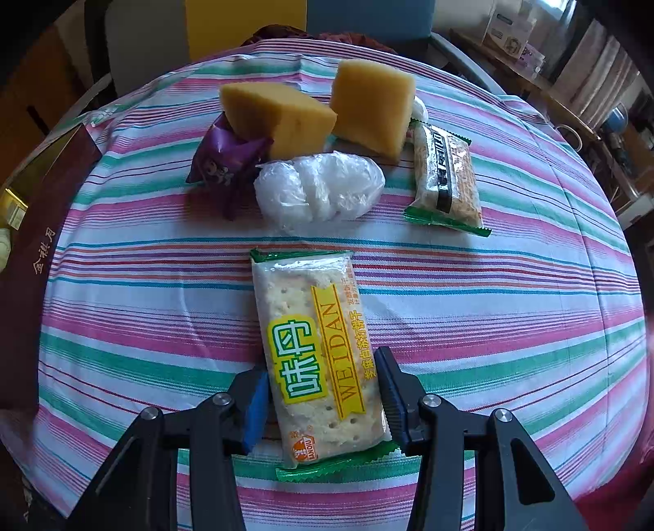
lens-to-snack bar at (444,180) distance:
5.5 inches
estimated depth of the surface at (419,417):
2.8 inches
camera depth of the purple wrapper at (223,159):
4.8 inches
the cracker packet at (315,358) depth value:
4.0 inches
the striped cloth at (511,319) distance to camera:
5.2 inches
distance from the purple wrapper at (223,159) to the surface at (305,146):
1.9 inches
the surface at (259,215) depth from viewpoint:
5.8 inches
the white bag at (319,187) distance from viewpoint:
4.7 inches
